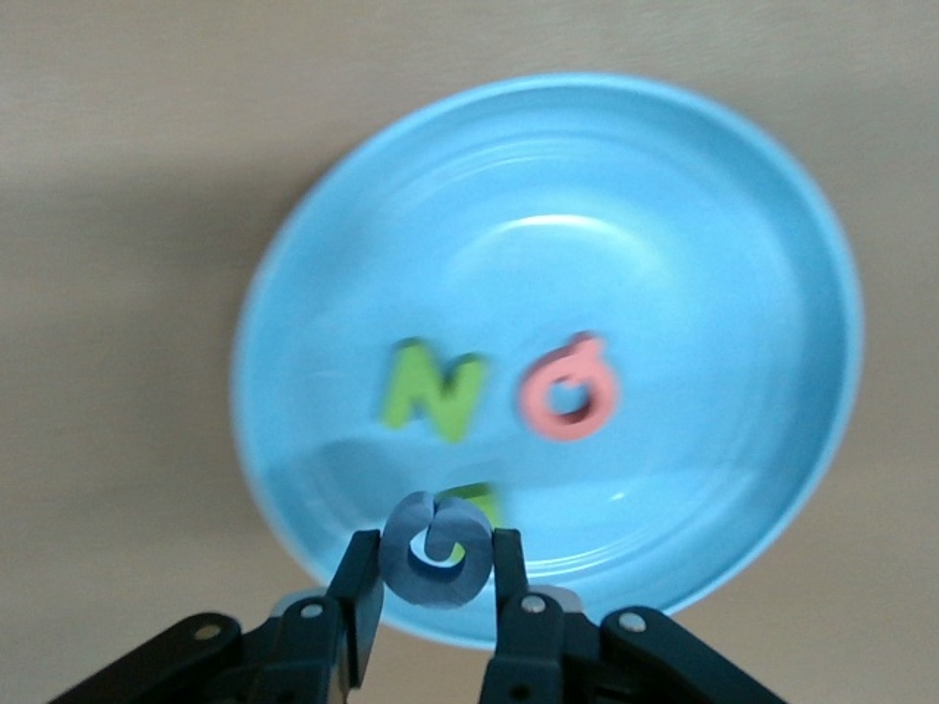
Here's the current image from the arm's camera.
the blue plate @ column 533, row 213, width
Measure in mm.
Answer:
190 mm.
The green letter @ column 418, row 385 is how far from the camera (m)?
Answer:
0.188 m.
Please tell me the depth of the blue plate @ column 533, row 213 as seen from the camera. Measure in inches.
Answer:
7.0 in.
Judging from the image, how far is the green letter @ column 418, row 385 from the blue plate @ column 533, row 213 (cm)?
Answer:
6.6 cm.
